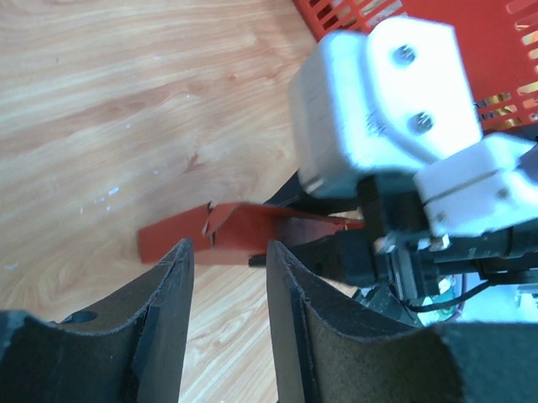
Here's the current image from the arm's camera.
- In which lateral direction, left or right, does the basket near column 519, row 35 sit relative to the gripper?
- Right.
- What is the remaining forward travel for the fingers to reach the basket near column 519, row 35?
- 0.256 meters.
